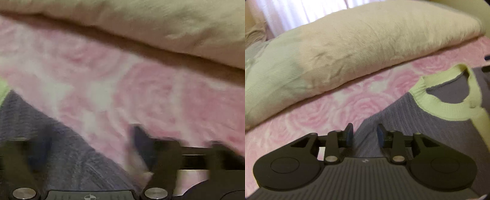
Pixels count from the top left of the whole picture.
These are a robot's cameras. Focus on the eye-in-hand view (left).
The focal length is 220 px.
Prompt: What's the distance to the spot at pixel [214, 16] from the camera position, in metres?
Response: 0.199 m

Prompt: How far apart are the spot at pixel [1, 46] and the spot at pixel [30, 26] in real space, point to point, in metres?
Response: 0.040 m

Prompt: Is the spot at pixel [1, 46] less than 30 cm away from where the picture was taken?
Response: yes

